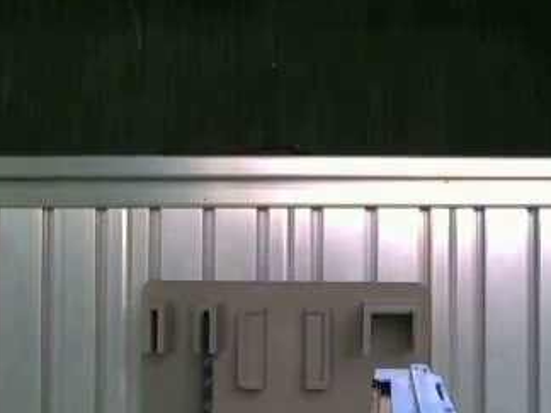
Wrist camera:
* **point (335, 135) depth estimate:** 1.3 m
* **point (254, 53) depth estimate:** 1.3 m
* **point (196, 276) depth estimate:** 0.5 m
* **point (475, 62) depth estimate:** 1.3 m
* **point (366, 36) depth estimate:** 1.3 m
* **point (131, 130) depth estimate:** 1.4 m
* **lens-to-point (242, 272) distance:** 0.5 m
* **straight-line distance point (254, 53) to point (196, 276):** 0.9 m
